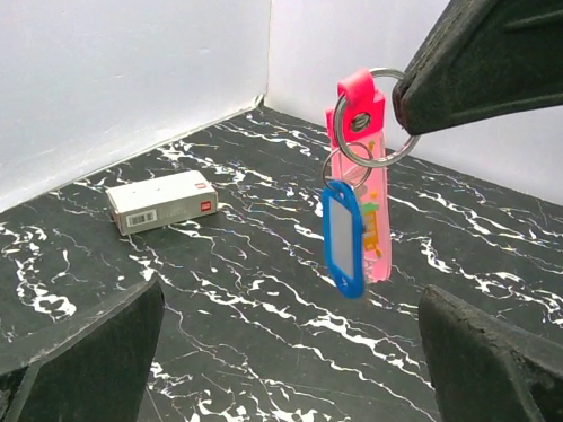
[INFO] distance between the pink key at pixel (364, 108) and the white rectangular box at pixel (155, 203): 39.3 centimeters
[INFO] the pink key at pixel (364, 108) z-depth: 13.2 centimeters
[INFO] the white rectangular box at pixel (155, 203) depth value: 48.4 centimeters
